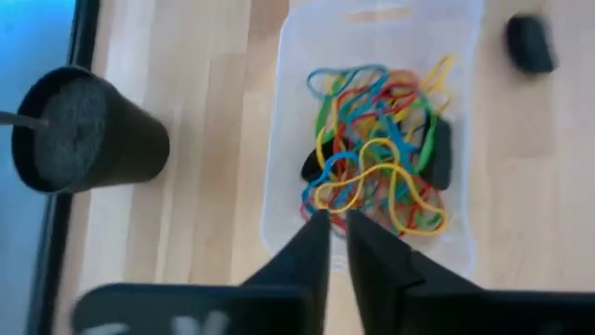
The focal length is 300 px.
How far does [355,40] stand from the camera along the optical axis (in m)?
0.30

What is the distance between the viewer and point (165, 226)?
340 millimetres

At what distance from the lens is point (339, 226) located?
0.27 metres

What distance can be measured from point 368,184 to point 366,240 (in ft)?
0.61

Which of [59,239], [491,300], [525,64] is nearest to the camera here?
[491,300]

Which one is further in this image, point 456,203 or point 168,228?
point 168,228

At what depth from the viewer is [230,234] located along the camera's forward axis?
12.35 inches

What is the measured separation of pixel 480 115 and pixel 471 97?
1.8cm

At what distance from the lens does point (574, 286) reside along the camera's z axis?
8.67 inches

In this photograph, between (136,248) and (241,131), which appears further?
(136,248)

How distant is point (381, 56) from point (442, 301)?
0.924ft

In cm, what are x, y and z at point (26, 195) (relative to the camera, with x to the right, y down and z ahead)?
(-37.8, 3.4, 41.1)

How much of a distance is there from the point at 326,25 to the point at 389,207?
0.20 meters

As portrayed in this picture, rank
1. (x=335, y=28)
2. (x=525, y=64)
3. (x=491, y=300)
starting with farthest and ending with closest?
(x=335, y=28)
(x=525, y=64)
(x=491, y=300)

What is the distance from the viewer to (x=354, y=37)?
298 millimetres

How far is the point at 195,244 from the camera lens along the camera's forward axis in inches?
12.80

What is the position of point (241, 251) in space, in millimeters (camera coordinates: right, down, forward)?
(-60, 82, 307)

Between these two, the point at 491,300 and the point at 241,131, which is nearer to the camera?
the point at 491,300

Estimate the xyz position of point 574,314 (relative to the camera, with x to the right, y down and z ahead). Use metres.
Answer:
(0.031, 0.016, 0.034)

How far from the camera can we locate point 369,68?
286mm

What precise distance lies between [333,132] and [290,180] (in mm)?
70

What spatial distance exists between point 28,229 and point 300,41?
43.3 cm

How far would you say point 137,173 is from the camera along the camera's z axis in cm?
31.9
